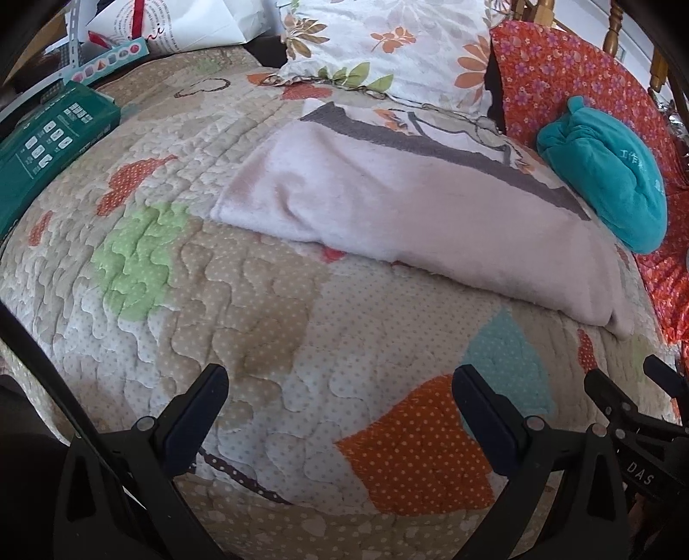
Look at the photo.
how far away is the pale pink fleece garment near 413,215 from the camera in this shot 16.8 cm.
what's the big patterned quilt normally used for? covering a bed, keeping warm
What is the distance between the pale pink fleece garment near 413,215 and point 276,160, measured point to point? It's about 11.1 cm.
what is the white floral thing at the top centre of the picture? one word Pillow
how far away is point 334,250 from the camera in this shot Point 334,250 sits about 17.0 cm away.
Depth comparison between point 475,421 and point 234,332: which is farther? Point 234,332 is further.
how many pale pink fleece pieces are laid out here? There is one pale pink fleece piece.
